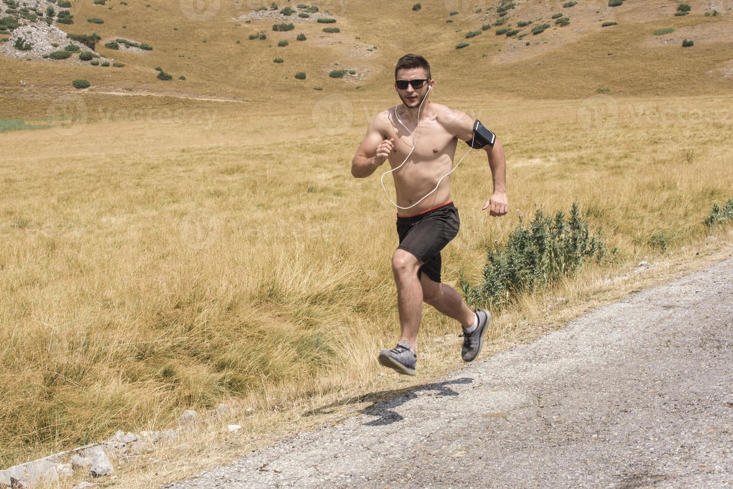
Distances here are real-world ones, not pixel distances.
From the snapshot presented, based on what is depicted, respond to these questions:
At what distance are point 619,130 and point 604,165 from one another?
12860 millimetres

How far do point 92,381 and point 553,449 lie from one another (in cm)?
408

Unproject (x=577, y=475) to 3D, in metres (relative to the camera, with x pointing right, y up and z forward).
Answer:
(0.98, -1.08, 3.20)

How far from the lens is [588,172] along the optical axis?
62.6 ft

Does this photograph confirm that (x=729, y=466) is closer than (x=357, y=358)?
Yes

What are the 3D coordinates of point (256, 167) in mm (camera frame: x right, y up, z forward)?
(-4057, 2837, 25359)

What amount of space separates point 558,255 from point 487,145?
4002 millimetres

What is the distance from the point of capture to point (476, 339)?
503 centimetres

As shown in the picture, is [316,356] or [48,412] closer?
[48,412]

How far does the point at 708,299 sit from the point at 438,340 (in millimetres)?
2530

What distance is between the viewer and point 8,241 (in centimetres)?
1232

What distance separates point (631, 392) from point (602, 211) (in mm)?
8326

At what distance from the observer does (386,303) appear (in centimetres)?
827

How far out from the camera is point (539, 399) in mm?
4188

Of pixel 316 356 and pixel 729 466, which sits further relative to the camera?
pixel 316 356

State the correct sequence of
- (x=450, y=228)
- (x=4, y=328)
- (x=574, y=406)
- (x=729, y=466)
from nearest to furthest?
(x=729, y=466), (x=574, y=406), (x=450, y=228), (x=4, y=328)

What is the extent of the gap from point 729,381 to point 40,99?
8746 centimetres

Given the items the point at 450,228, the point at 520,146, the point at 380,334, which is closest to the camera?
the point at 450,228

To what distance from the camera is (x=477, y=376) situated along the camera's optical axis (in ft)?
15.8

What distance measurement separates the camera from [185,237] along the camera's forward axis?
12.0 meters

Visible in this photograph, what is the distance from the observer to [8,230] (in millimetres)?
15070

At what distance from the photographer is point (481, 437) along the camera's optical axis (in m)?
3.72

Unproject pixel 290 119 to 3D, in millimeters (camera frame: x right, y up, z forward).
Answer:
(-6227, 10270, 56031)
